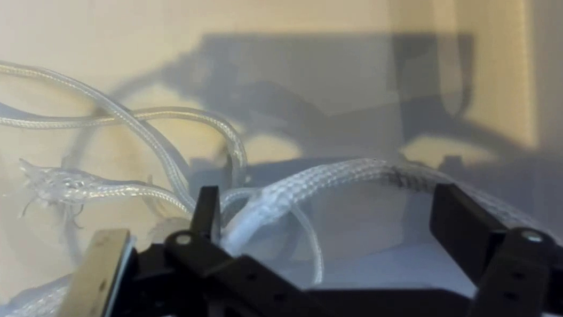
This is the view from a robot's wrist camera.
From where this photo was taken, how far away is point (306, 304) in m?
Approximately 0.081 metres
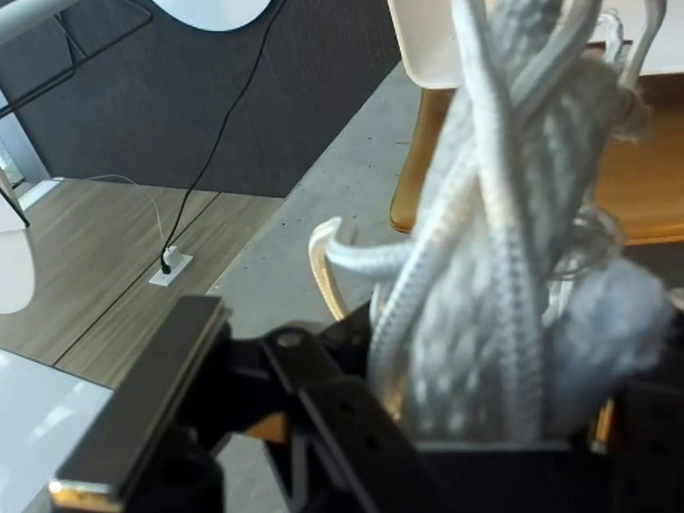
From where this photo was taken, how far away is point (110, 327) in m?
Approximately 1.842 metres
